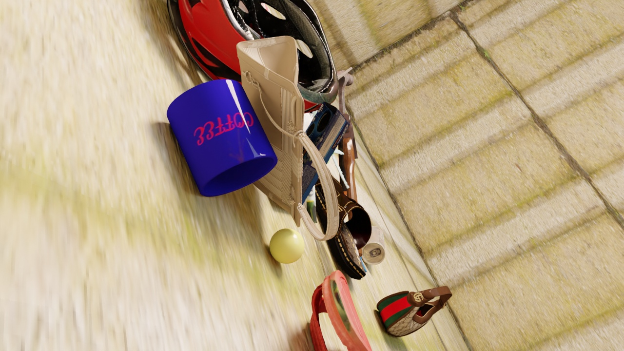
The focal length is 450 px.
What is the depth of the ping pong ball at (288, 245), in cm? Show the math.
Edges: (268, 245), (304, 245)
Real span across the view: about 4.1 cm
Span in the image = 304 - 268 = 36 px
Depth = focal length * real span / span in the image = 450 * 4.1 / 36 = 51.2 cm
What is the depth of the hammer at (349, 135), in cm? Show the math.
Edges: (346, 70), (349, 197)
Real span across the view: about 31.9 cm
Span in the image = sqrt((349 - 346)^2 + (197 - 70)^2) = 127 px
Depth = focal length * real span / span in the image = 450 * 31.9 / 127 = 113.0 cm
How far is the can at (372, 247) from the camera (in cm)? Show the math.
Edges: (372, 226), (374, 265)
Real span across the view: about 9.0 cm
Span in the image = sqrt((374 - 372)^2 + (265 - 226)^2) = 39 px
Depth = focal length * real span / span in the image = 450 * 9.0 / 39 = 103.8 cm
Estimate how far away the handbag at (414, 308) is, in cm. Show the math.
Edges: (380, 318), (451, 294)
Real span across the view: about 14.3 cm
Span in the image = sqrt((451 - 380)^2 + (318 - 294)^2) = 75 px
Depth = focal length * real span / span in the image = 450 * 14.3 / 75 = 85.8 cm
